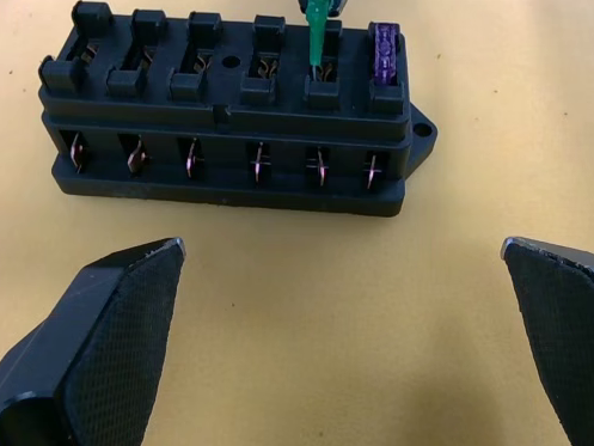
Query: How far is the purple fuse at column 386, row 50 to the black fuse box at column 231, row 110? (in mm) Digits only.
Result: 40
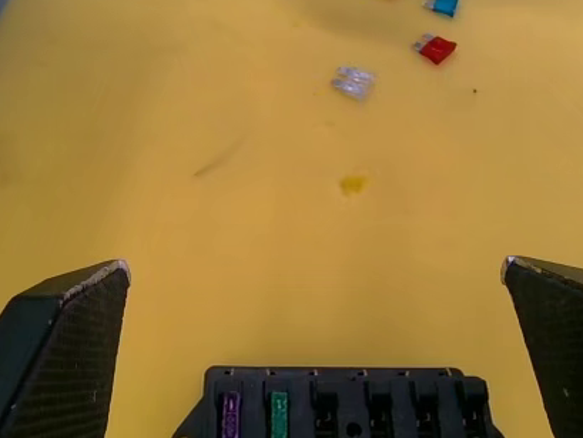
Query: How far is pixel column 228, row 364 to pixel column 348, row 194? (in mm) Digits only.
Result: 93
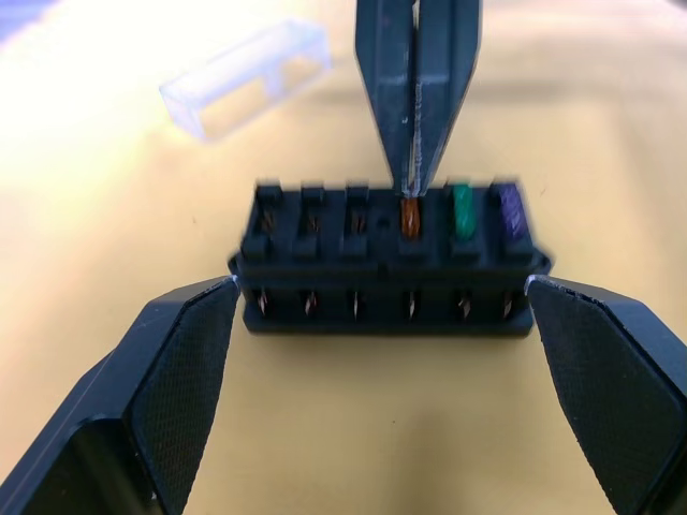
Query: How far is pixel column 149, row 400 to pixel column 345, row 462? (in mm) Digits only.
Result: 71
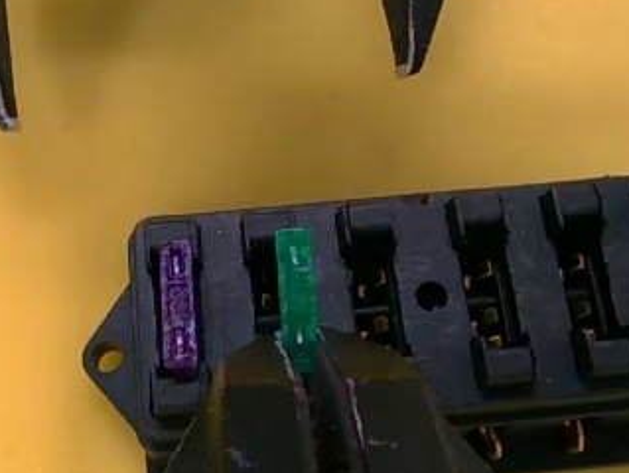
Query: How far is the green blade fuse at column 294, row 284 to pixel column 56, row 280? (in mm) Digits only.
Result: 57
